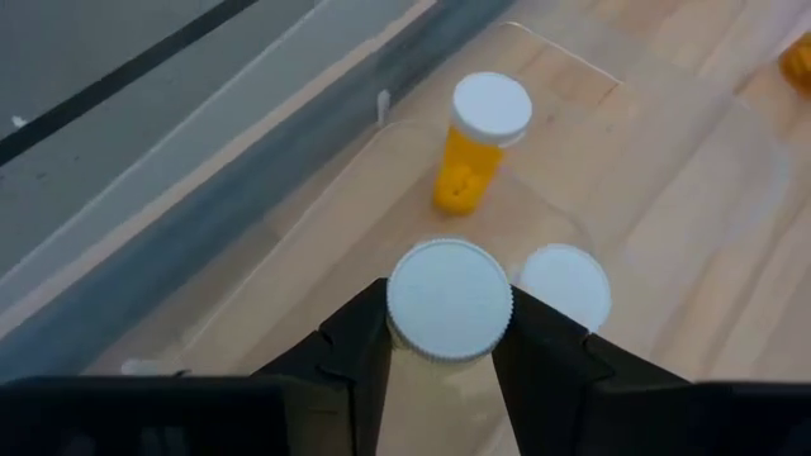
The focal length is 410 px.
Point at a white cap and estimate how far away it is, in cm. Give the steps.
Pixel: (449, 291)
Edges: (388, 300), (511, 300)
Span in the image = 511 - 388 = 123 px
Actual span ~ 2.5 cm
Depth = focal length * actual span / span in the image = 410 * 2.5 / 123 = 8.3 cm
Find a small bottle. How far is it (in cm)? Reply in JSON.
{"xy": [491, 99], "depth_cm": 12.7}
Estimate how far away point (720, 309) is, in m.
0.174
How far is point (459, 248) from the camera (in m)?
0.089
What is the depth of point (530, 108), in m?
0.126
